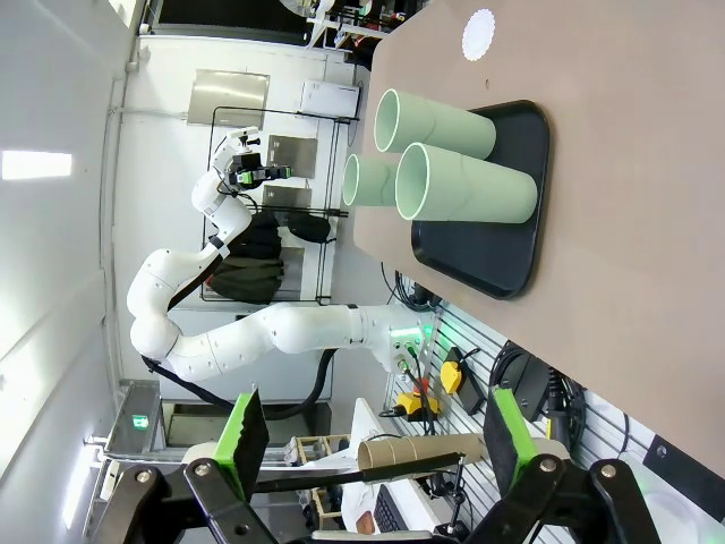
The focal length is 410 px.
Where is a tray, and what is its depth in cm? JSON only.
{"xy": [500, 261], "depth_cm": 54.3}
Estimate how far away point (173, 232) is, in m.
4.13
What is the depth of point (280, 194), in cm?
426.0
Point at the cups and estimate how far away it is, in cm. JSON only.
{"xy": [463, 185], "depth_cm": 42.5}
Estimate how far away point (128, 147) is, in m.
3.81
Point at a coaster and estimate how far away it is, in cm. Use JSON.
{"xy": [480, 34], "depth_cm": 56.1}
